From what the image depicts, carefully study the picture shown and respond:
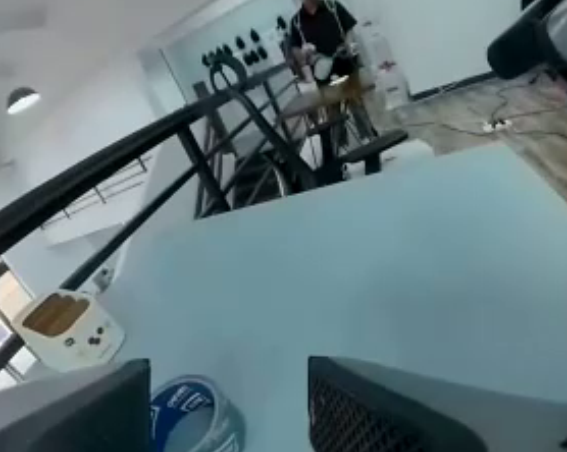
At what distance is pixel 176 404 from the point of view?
0.881 ft

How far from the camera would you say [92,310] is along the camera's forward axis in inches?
15.62

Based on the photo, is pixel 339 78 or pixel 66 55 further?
pixel 66 55

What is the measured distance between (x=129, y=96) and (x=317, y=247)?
5216mm

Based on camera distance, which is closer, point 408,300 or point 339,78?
point 408,300

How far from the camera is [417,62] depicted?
11.794 feet

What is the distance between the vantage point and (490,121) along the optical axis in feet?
7.974

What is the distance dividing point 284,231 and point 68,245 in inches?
309.22

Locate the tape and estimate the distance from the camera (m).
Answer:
(192,430), 0.263 m

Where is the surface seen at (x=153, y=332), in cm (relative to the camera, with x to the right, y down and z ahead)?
(-19.0, 16.3, 42.3)

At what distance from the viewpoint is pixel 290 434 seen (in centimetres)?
23.6

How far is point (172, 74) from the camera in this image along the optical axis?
529.8 cm

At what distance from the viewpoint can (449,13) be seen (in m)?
3.143

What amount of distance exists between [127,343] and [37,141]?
7.046 m

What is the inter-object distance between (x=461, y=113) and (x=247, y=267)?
10.584ft

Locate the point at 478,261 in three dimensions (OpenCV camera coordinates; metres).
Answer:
(0.214, 0.040, 0.317)

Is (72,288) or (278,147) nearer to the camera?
(72,288)

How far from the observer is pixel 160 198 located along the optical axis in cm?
100.5
